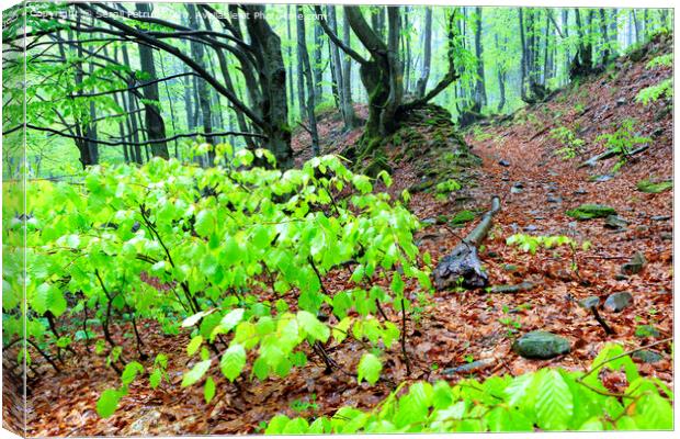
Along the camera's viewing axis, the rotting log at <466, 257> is 340.5 cm out.
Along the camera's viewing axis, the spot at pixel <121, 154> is 330.3 cm out.
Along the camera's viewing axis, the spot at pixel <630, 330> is 292.3 cm out.
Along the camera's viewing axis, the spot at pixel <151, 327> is 332.8 cm out.
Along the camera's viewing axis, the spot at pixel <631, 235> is 319.3 cm out.
